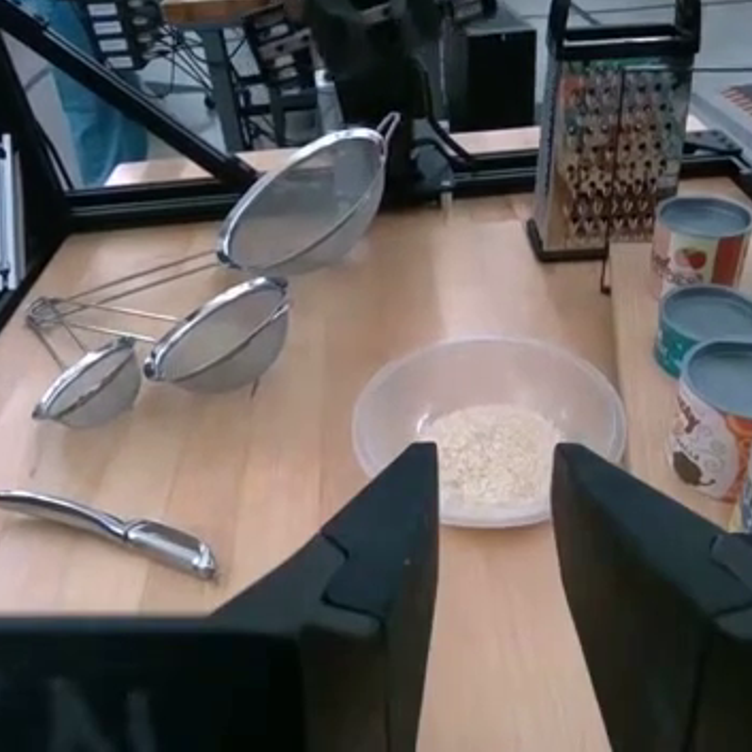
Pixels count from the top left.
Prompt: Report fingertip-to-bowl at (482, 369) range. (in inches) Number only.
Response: 13.9

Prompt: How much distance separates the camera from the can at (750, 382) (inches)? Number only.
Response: 13.2

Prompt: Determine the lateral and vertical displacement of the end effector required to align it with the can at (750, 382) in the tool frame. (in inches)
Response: 5.6 right, 2.7 down

